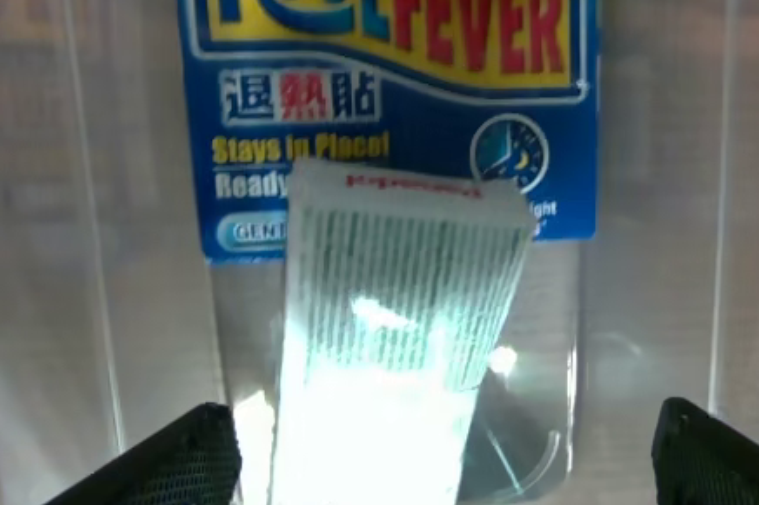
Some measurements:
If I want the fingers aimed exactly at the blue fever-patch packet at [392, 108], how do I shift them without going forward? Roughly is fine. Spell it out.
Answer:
One centimetre to the left, then four centimetres up
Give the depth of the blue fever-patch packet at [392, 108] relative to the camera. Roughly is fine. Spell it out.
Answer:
Fourteen centimetres
